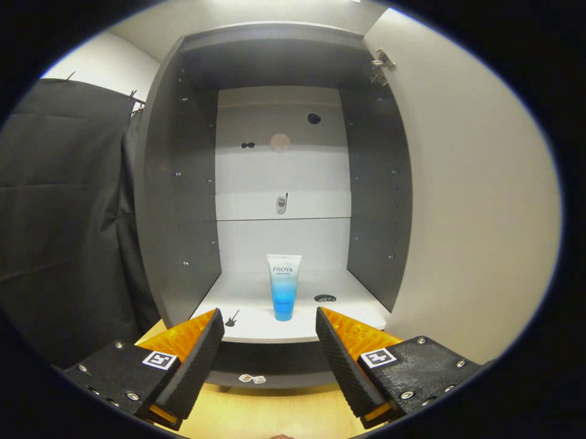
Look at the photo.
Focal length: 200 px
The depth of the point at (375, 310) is 324 millimeters.
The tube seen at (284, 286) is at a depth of 292 millimeters.
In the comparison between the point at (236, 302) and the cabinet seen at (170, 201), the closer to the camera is the cabinet seen at (170, 201).
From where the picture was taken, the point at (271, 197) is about 499 millimeters away.
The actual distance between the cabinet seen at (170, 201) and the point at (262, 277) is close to 315 millimeters.
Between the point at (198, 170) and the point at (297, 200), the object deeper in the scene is the point at (297, 200).
